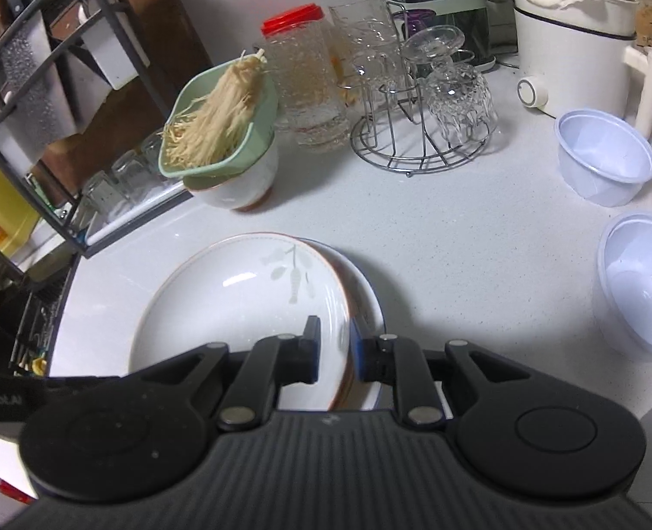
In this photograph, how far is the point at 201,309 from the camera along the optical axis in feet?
0.89

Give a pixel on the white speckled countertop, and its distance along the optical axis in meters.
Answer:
(456, 247), 0.251 meters

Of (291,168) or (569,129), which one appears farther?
(291,168)

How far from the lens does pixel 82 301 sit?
387mm

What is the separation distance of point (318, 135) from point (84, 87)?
0.33 metres

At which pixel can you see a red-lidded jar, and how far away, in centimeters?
(306, 69), 31.6 centimeters

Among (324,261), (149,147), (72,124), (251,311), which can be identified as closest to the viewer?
(324,261)

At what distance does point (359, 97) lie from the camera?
0.35 m

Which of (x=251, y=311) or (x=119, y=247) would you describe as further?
(x=119, y=247)

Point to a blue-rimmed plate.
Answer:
(365, 298)

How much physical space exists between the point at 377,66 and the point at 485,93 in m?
0.14

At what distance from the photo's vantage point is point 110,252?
0.43m

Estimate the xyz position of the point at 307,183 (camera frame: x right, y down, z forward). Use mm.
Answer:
(-21, -93, 359)

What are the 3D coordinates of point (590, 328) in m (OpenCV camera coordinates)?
(0.192, 0.050, 0.171)

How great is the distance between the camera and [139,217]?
1.404 feet

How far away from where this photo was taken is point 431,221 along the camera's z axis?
10.76 inches

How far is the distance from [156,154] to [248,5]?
27.3 cm

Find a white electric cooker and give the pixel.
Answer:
(574, 39)

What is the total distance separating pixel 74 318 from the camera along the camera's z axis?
0.37 m

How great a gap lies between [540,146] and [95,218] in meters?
0.71

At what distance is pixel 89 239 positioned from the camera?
0.44 meters

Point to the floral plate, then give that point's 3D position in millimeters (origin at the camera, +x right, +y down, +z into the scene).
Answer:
(240, 307), at (-74, 37, 269)
